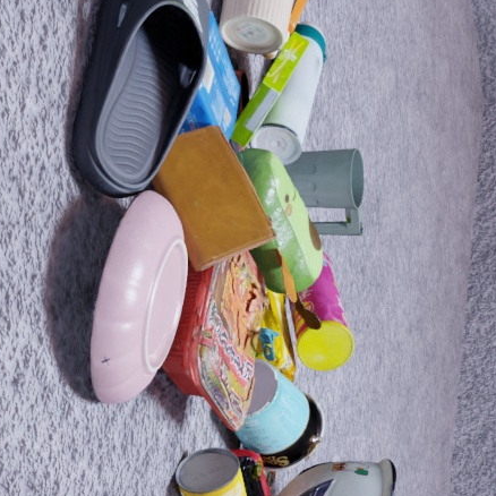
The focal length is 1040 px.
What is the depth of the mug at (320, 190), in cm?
145.4
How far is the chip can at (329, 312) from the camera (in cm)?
135.9
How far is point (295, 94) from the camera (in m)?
1.328
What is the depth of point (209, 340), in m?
1.032
